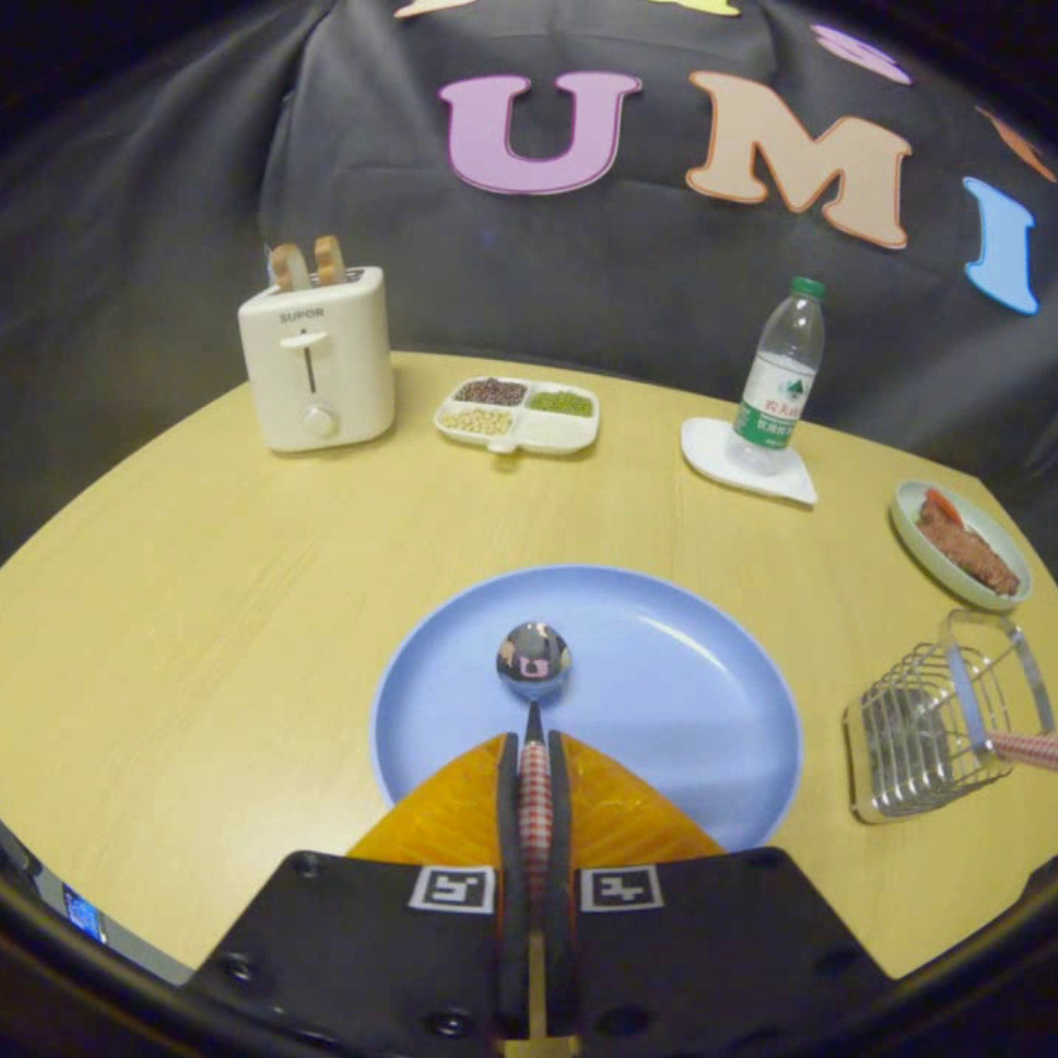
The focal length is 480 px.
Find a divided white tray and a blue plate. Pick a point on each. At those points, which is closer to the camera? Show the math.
Divided white tray: pixel (540, 431), depth ≈ 43.9 cm
Blue plate: pixel (670, 700), depth ≈ 23.1 cm
Comparison: 23.1 < 43.9
Closer: blue plate
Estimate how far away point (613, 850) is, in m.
0.077
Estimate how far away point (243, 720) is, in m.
0.203
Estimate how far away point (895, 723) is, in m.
0.186
